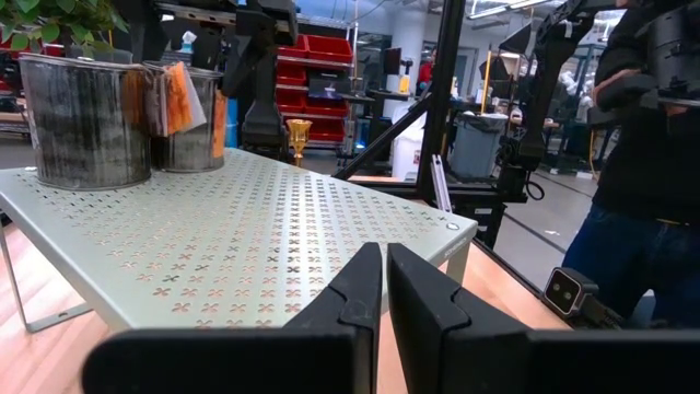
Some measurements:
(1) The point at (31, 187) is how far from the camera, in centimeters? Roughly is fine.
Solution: Roughly 25 centimeters.
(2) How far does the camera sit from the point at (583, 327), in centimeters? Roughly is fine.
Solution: Roughly 41 centimeters.
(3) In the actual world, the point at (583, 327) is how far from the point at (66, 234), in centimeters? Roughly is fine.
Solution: Roughly 50 centimeters.
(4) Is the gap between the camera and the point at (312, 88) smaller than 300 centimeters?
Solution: No.
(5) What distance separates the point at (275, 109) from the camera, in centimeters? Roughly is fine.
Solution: Roughly 68 centimeters.
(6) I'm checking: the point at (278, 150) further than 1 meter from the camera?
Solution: No.
